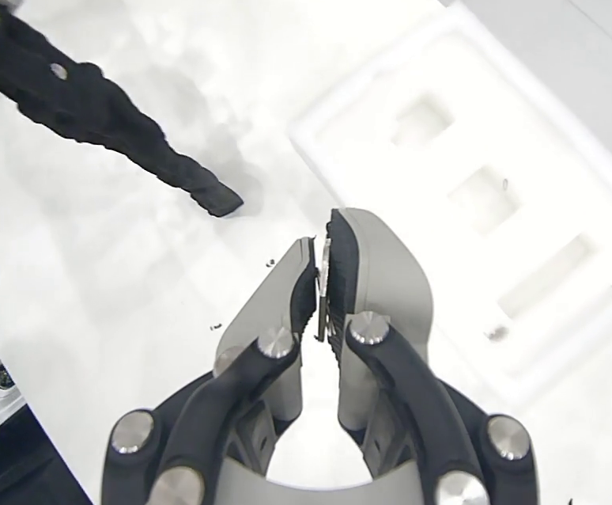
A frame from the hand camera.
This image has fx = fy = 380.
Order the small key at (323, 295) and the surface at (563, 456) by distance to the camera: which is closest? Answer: Should be the small key at (323, 295).
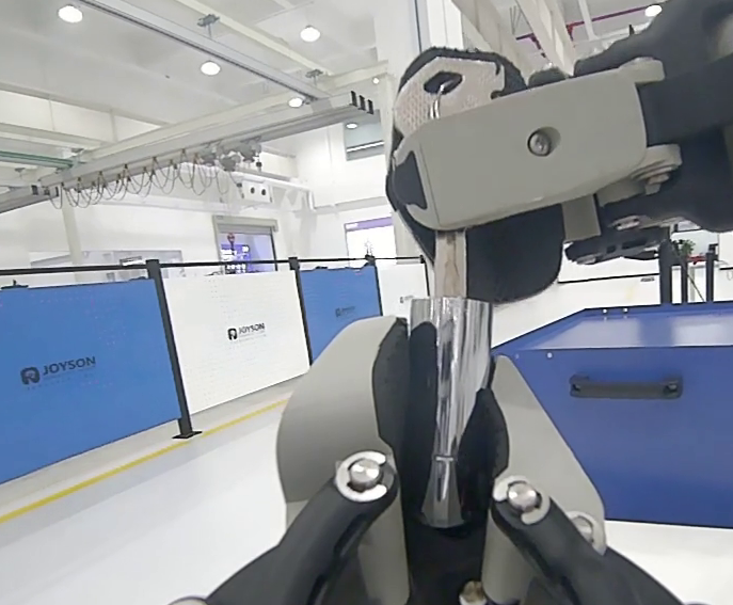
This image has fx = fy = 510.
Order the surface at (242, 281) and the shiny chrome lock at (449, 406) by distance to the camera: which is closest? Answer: Should be the shiny chrome lock at (449, 406).
